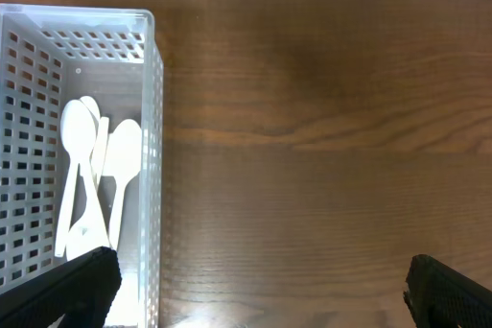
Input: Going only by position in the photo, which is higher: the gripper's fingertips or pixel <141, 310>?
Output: the gripper's fingertips
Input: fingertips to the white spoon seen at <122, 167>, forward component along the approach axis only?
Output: 0.224 metres
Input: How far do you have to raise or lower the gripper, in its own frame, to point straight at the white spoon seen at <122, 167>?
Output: 0.071 metres down
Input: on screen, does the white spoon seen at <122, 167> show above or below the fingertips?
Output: above
